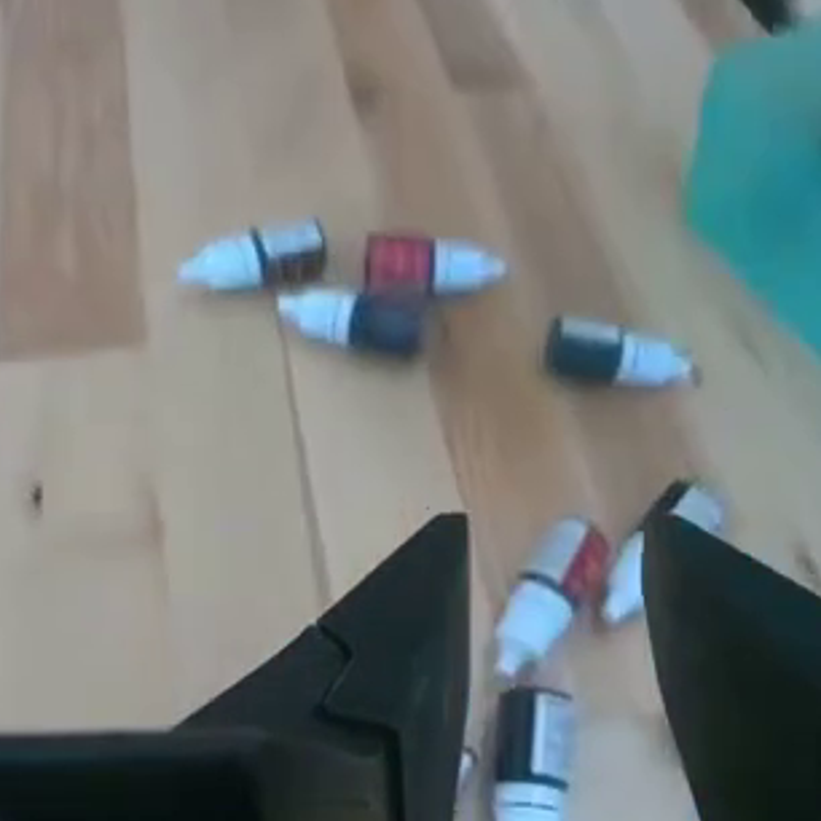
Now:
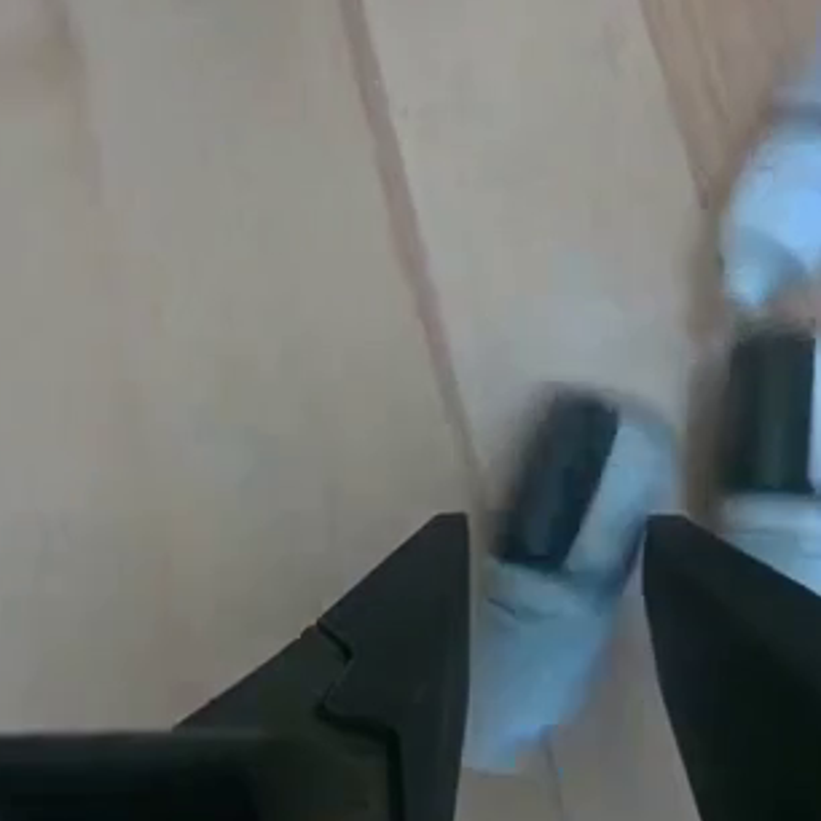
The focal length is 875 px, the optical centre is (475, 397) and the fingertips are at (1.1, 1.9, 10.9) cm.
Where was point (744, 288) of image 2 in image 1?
[506, 668]
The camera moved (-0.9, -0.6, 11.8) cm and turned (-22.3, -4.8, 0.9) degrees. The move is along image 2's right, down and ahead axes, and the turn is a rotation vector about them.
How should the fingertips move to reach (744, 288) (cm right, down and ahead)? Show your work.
Same point in image 1: (506, 668)
Lens distortion: small
With the camera's turn undone = (506, 668) rotated by (22.3, 4.8, -0.9) degrees = (579, 318)
Shift in x = 579 − 744 = -165 px
Pixels from centre = 579 − 475 = 104 px
Depth = (focal length × move right − pixels from centre × move ahead) ÷ shift = (875 × (-0.9) − 104 × 11.8) ÷ (-165) = (-787.5 − 1227.2) ÷ (-165) = -2014.7 ÷ (-165) = 12.2 cm
Right of the camera = (x − centre x) × depth ÷ focal length = (744 − 475) × 12.2 ÷ 875 = 3.8 cm
Down from the camera = (y − centre y) × depth ÷ focal length = (288 − 397) × 12.2 ÷ 875 = -1.5 cm
From the fingertips = (right, down, depth) − fingertips = (3.8, -1.5, 12.2) − (1.1, 1.9, 10.9) = (2.7, -3.4, 1.3) cm
Between the fingers? no
